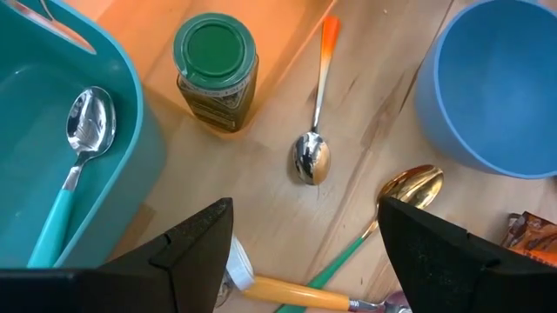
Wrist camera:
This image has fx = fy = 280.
As the image shows it, is the silver spoon at pixel (91,116) left or right of the spice jar at pixel (215,56)?
Answer:
left
Vertically in the frame, which direction is the teal-handled spoon at pixel (414,187) from the spice jar at pixel (215,56): down or up?
Answer:
down
Relative position in the image: is the teal-handled spoon at pixel (414,187) right or left of the spice jar at pixel (215,56)?
Answer:
right
In this wrist-camera image, is the teal-handled spoon at pixel (414,187) closer to the camera than the spice jar at pixel (215,56) or farther from it?
Answer:
farther
Against the spice jar at pixel (215,56), is the silver spoon at pixel (91,116) farther from or nearer to the camera? Reply farther or closer.
Answer:
farther
Should the gripper move up or down in the image if it needs to get away from the silver spoon at pixel (91,116)?
Answer:
down
